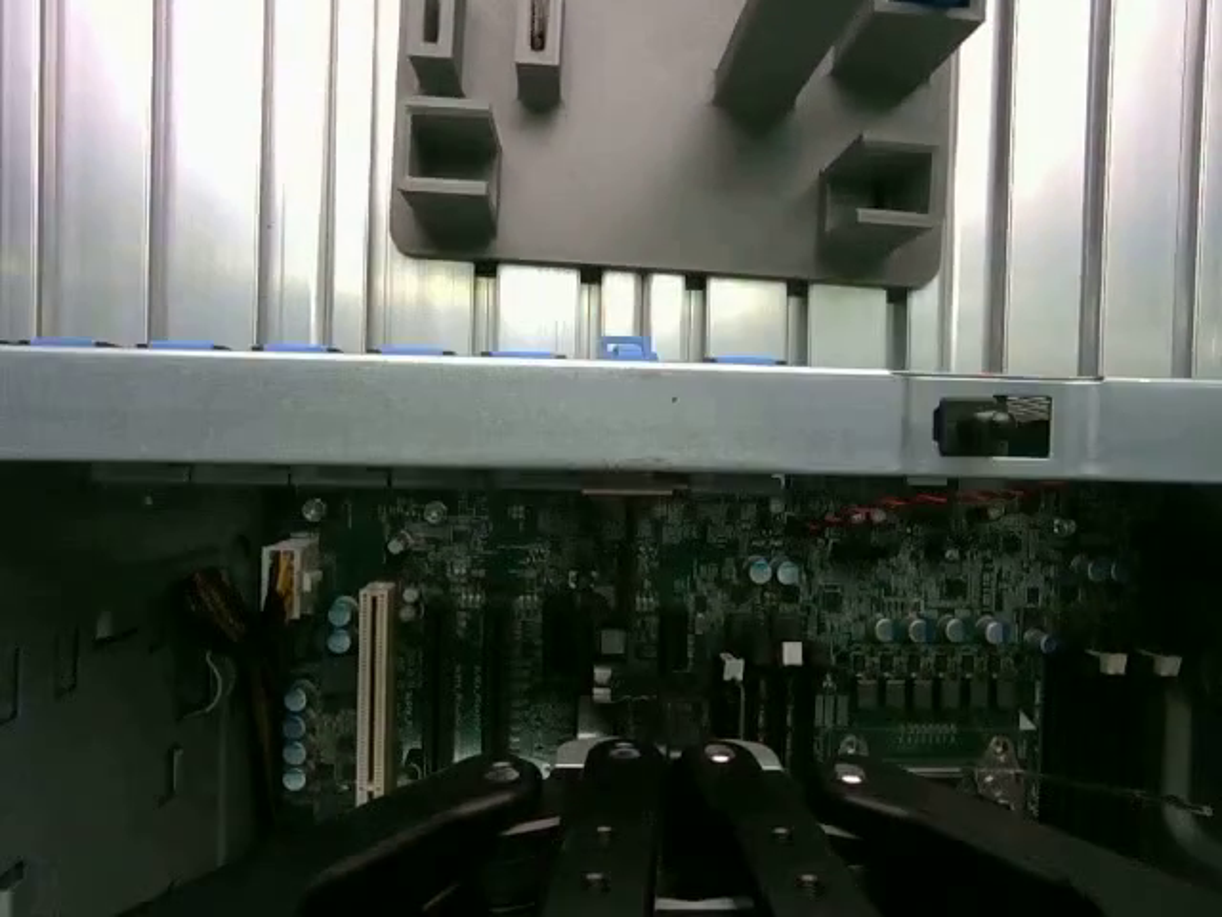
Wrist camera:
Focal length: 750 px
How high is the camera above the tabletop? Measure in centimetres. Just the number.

28.4

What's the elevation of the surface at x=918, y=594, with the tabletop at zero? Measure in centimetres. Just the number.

1.9

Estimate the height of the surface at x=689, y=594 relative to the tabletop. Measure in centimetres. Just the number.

1.9

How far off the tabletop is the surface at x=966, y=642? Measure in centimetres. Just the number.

2.0

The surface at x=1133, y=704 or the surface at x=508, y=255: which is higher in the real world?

surface at x=1133, y=704

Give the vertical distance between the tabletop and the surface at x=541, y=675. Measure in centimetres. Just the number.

1.9

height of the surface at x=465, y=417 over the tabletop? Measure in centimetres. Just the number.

16.8

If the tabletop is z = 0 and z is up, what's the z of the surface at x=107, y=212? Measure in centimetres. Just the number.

0.0

